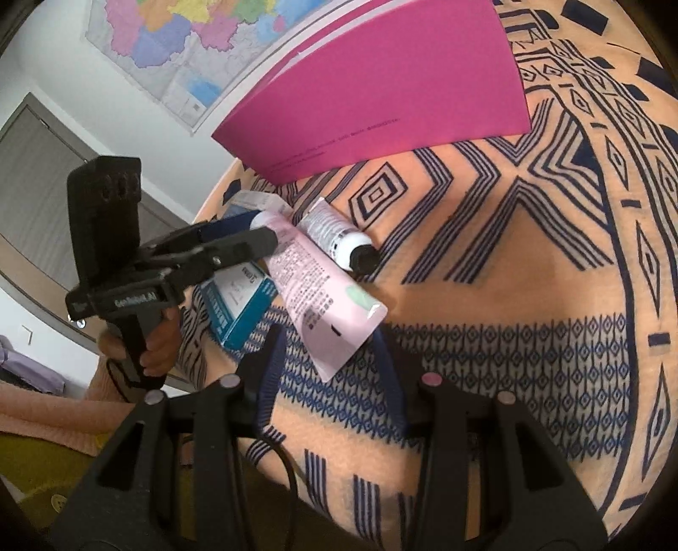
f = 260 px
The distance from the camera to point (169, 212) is 1282 mm.
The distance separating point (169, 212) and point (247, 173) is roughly 1153 mm.
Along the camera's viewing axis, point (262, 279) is 188 mm out.
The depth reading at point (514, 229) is 104 mm.
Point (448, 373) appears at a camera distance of 95 mm.
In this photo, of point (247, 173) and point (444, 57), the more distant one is point (247, 173).
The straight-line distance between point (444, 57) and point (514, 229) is 105 mm.
